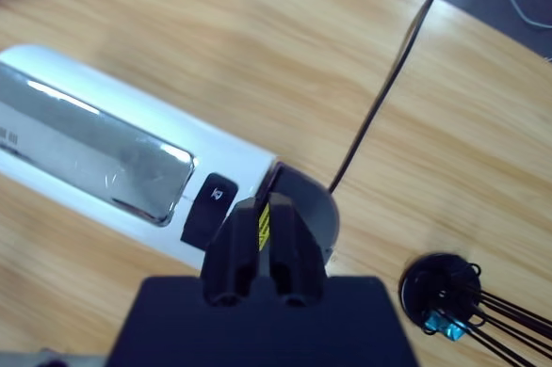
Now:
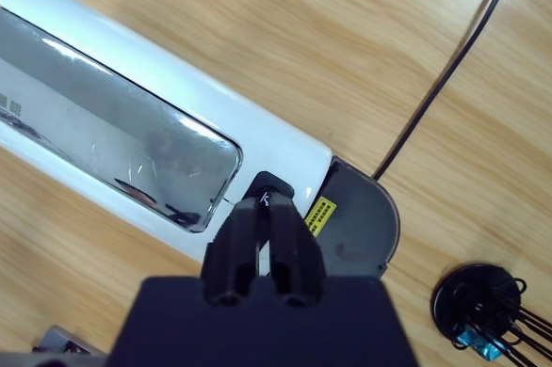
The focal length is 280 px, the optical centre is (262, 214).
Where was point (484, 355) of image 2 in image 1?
[449, 336]
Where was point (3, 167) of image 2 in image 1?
out of view
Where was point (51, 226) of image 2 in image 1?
[41, 252]
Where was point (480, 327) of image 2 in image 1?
[443, 310]
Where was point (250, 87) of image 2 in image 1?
[217, 114]
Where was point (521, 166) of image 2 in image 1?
[460, 164]
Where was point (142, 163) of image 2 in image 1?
[116, 174]
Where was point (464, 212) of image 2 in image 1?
[416, 208]
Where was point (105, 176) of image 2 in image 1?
[87, 187]
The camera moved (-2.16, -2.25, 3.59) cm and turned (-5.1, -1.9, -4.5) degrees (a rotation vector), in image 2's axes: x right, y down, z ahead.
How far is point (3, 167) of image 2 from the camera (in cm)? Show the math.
Match in image 1: out of view, so can't triangulate
Depth ≈ 36.9 cm
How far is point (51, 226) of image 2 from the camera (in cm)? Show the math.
Match in image 1: (41, 252)
Lens distortion: small
Corrected for the turn = (41, 252) rotated by (5.1, 1.9, 4.5) degrees = (56, 210)
Shift in y = 210 - 226 = -16 px
Pixels from centre = 210 - 214 = -4 px
Depth = (focal length * move down - pixels from centre * move ahead) / shift = (280 * (-2.25) - (-4) * 3.59) / (-16) = (-630 - (-14.36)) / (-16) = -615.64 / (-16) = 38.5 cm
